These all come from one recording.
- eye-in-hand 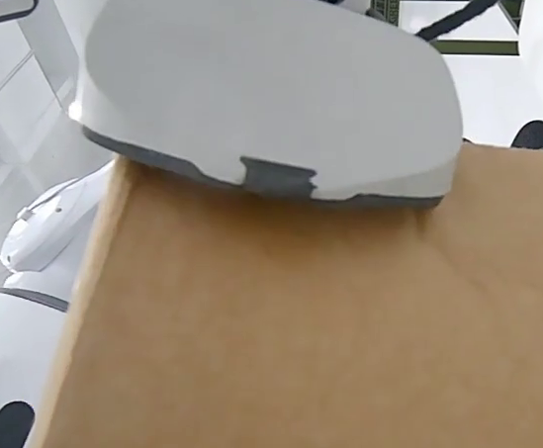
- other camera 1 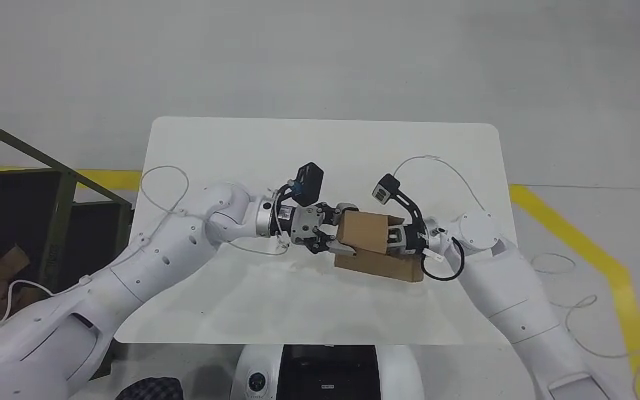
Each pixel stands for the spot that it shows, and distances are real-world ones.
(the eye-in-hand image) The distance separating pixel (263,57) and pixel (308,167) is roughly 2cm.
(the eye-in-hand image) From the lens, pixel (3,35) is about 455cm away.
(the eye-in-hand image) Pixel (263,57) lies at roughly 7cm from the camera.
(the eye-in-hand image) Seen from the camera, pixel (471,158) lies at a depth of 8cm.
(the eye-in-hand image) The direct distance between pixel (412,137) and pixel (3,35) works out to 535cm.
